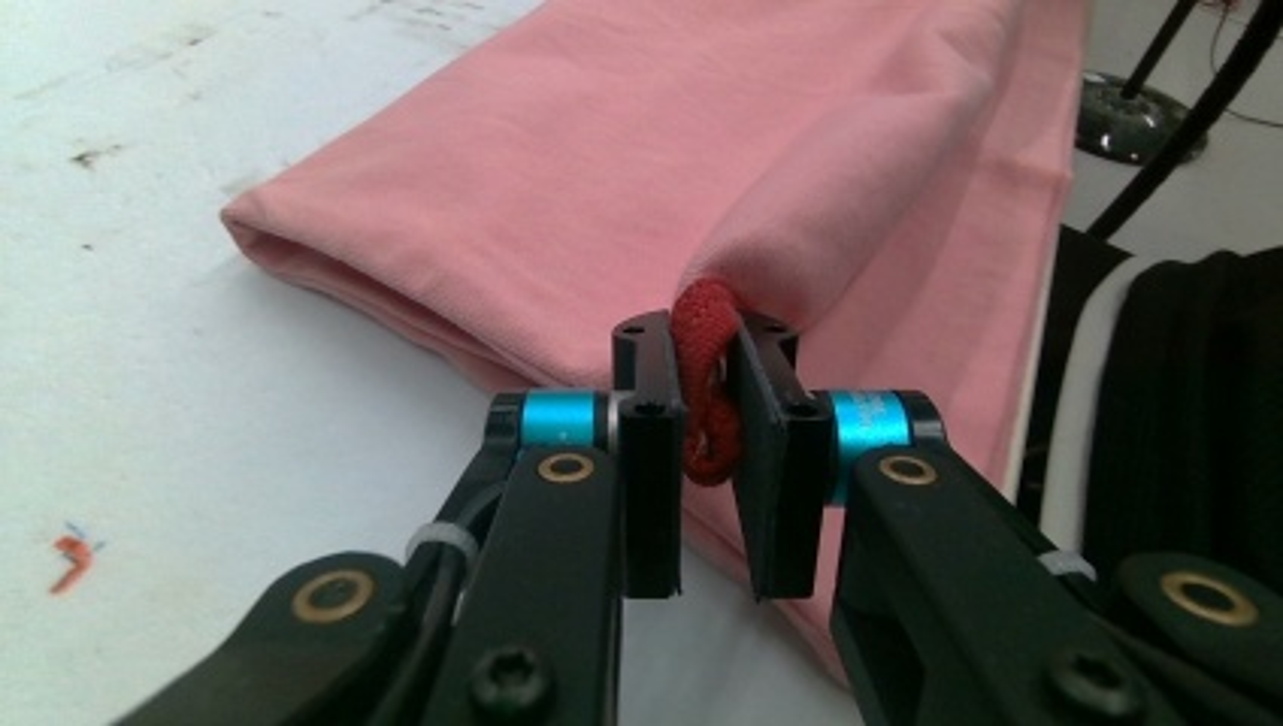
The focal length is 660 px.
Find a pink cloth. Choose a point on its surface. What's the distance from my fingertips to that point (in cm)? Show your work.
Where the fingertips would meet: pixel (700, 374), depth ~ 11.2 cm
Pink cloth: pixel (446, 231), depth ~ 16.9 cm
Forward = object depth - fingertip depth = 16.9 - 11.2 = 5.7 cm
Right of the fingertips ~ -6.0 cm
Down from the fingertips ~ -3.6 cm
Straight-line distance = sqrt(forward**2 + right**2 + down**2) = sqrt(5.7**2 + (-6.0)**2 + (-3.6)**2) = 9.0 cm
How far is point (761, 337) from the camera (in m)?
0.100
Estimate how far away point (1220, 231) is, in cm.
134.5
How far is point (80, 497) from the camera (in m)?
0.129
